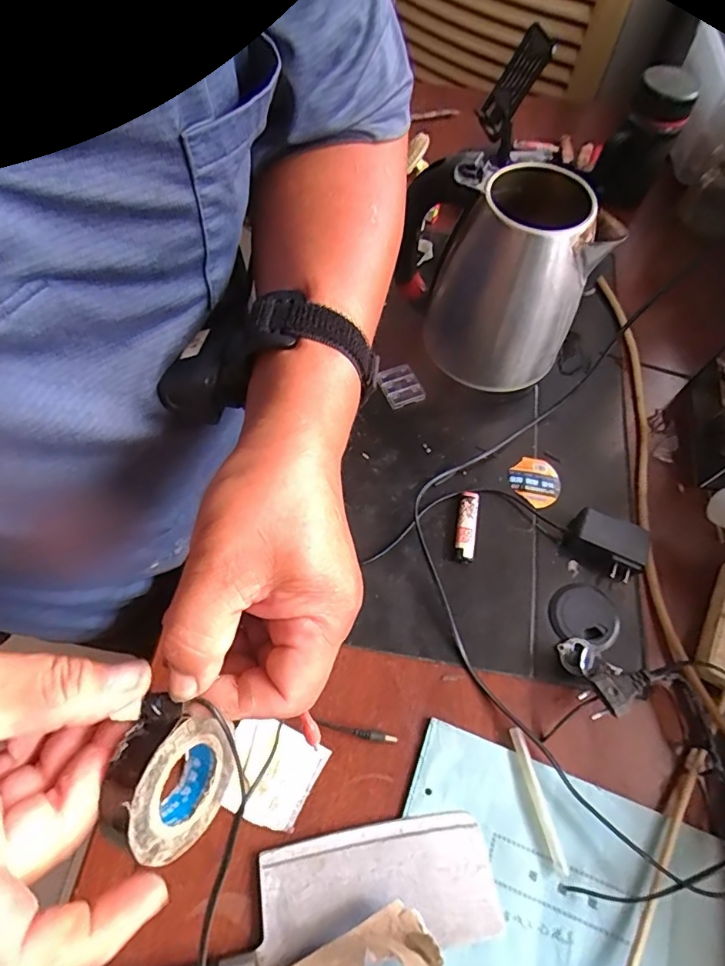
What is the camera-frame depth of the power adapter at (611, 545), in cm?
50.4
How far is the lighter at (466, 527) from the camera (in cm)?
52.1
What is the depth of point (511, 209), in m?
0.454
